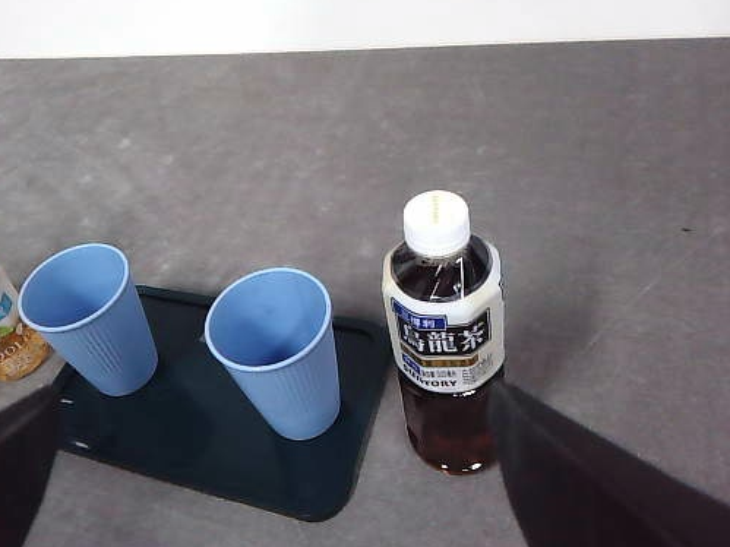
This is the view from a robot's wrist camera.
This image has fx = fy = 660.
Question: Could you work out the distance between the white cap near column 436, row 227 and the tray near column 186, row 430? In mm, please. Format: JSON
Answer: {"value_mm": 278}

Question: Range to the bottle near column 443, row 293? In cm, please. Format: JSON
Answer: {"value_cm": 32.0}

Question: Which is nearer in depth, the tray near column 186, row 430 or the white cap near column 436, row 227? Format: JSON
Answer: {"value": "white cap"}

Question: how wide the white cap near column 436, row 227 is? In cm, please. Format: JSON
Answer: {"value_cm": 2.9}

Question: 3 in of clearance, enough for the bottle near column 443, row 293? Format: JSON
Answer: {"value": true}

